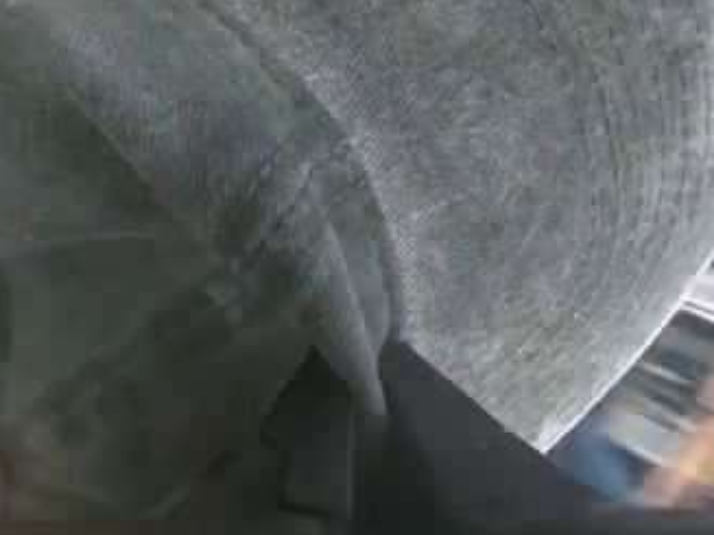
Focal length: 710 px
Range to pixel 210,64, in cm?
9.2cm
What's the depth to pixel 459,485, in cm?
6.7cm
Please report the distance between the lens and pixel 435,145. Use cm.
11.3cm
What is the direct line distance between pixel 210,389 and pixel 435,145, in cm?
5.1cm
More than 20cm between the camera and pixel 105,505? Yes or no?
no
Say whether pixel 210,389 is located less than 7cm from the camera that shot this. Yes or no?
no
